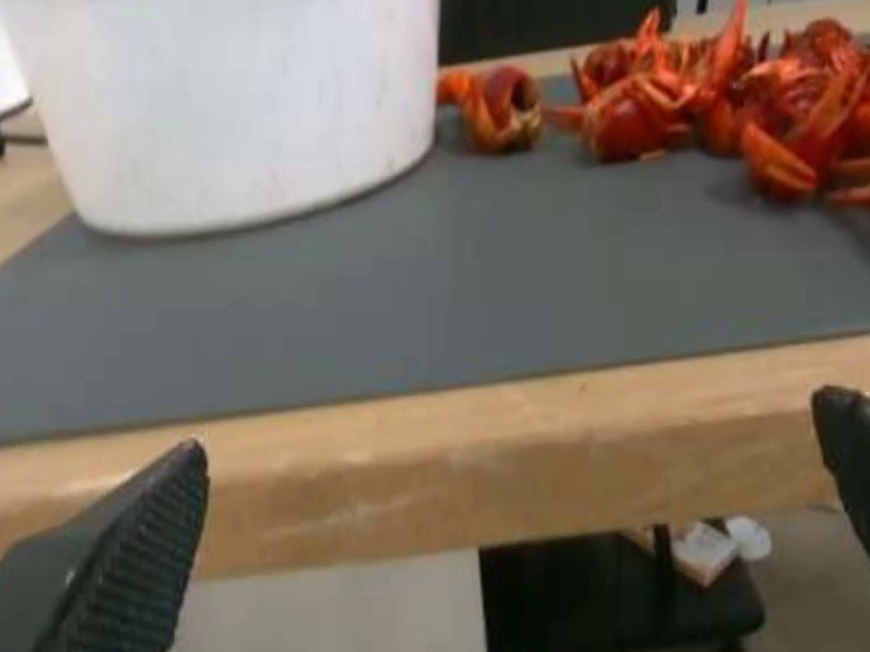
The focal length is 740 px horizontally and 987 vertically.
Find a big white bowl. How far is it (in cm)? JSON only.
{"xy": [232, 72], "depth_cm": 28.0}
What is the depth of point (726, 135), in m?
0.301
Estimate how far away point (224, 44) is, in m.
0.275
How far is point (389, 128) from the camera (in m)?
0.323
